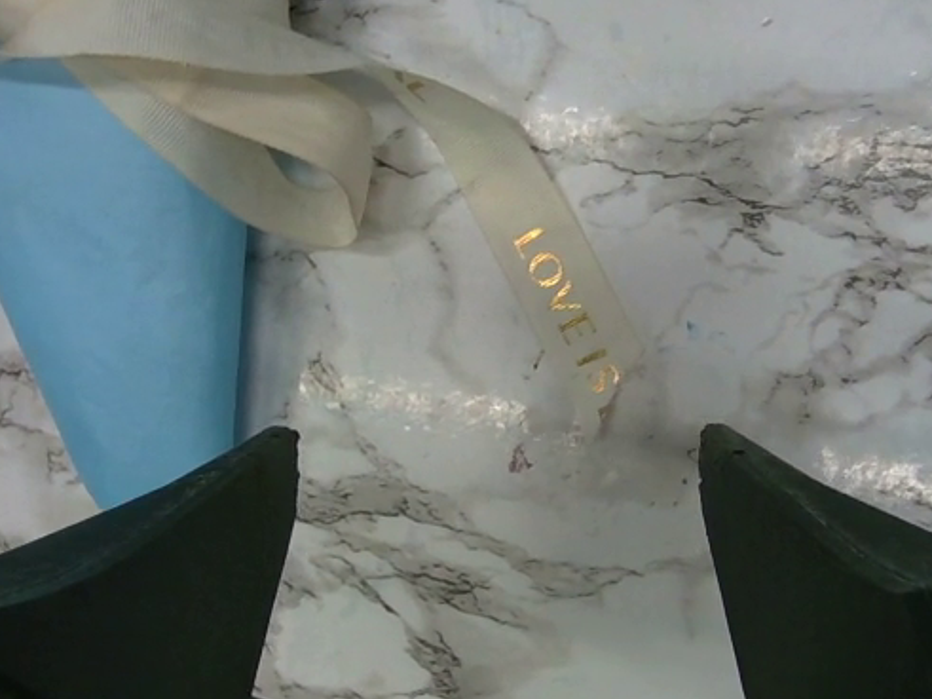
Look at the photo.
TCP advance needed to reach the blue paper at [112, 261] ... 6.7 centimeters
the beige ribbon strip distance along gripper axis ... 8.5 centimeters
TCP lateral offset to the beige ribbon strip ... 7.3 centimeters to the left
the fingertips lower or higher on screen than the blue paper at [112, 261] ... lower
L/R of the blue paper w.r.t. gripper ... left
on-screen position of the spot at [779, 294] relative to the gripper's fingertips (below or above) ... above
